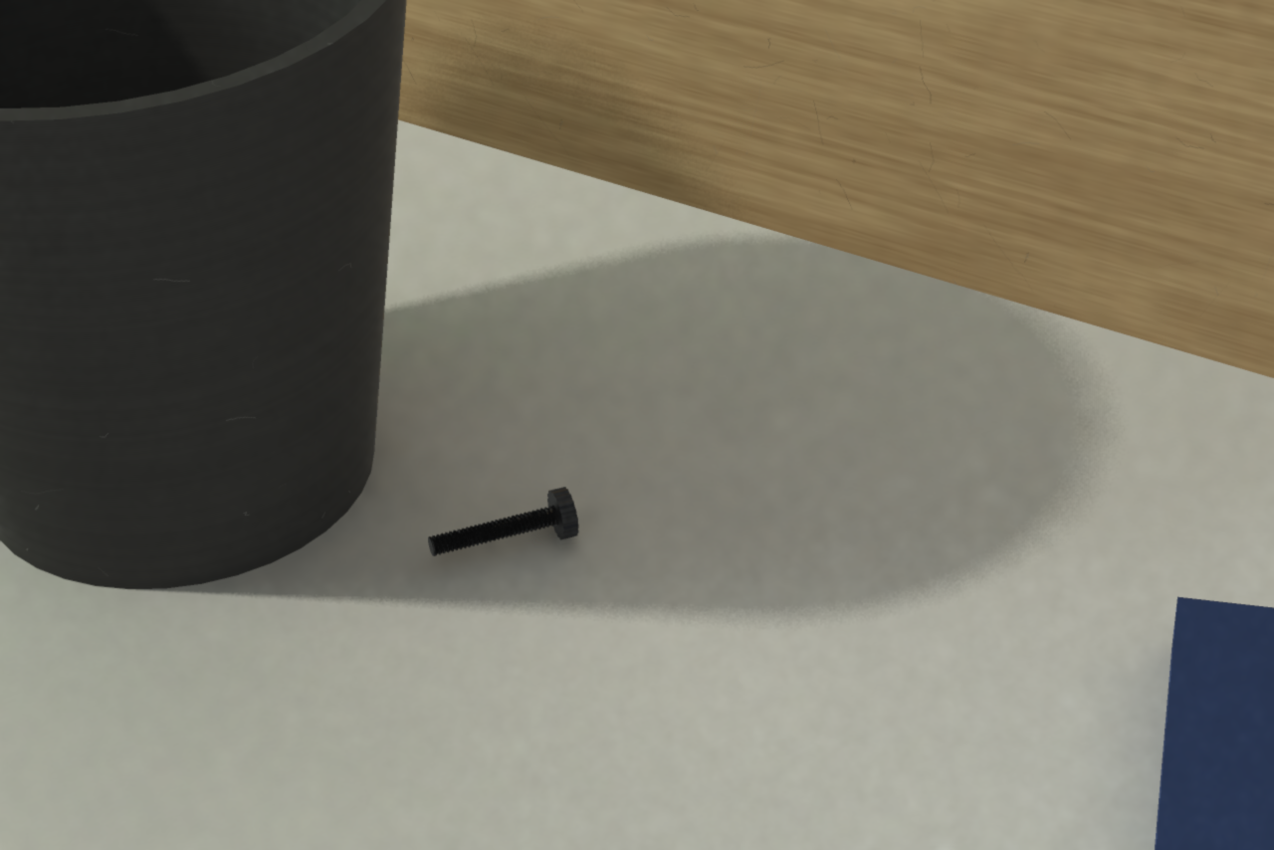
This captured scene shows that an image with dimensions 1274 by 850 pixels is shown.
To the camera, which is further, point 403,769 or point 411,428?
point 411,428

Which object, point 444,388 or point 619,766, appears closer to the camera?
point 619,766

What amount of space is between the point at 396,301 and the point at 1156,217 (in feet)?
1.071

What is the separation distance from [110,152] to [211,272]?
0.023 metres

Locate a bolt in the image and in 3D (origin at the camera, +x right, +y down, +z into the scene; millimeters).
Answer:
[514, 525], at (-17, 14, 357)

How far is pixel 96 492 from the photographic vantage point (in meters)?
0.342

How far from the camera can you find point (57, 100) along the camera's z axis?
1.231ft

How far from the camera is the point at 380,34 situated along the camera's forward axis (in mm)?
323

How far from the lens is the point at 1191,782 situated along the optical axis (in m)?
0.305

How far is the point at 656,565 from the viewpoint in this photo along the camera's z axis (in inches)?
14.01

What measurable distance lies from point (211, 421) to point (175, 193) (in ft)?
0.126

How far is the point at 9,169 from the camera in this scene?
304 mm

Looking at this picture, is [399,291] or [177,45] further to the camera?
[399,291]

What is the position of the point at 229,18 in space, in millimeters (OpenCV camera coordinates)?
(-59, -59, 372)

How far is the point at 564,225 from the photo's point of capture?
43.0cm

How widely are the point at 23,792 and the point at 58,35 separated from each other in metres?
0.114

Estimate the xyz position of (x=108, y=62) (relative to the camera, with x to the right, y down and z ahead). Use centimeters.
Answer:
(-7.7, -5.3, 37.6)

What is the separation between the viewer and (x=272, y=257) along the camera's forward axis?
1.064 feet
